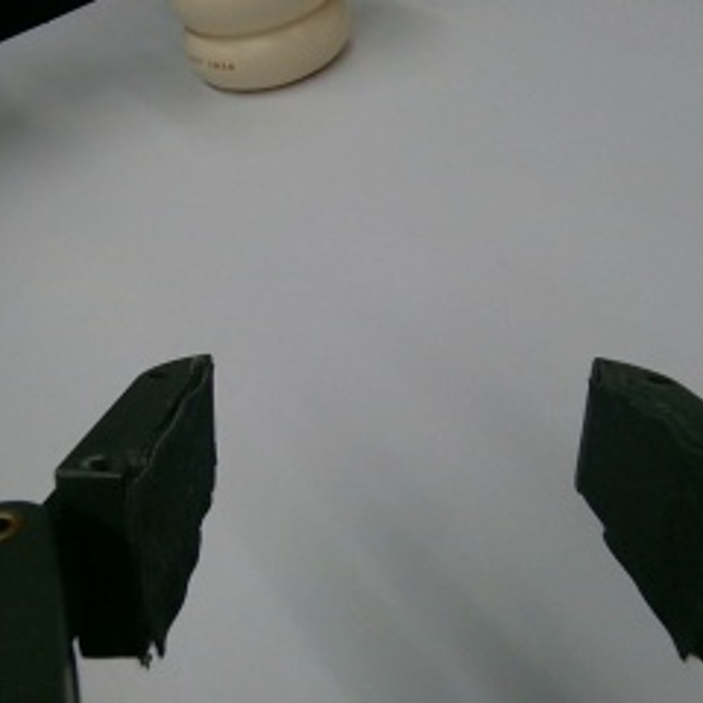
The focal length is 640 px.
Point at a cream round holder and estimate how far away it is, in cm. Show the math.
Position in the image: (256, 48)
Opposite edges: (186, 45), (344, 45)
Size in the image = 344 − 186 = 158 px
Physical size ≈ 9.0 cm
Depth = focal length × physical size / size in the image = 640 × 9.0 / 158 = 36.5 cm
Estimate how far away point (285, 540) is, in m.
0.19
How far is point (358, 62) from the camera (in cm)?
37.3
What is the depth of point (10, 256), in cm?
31.4
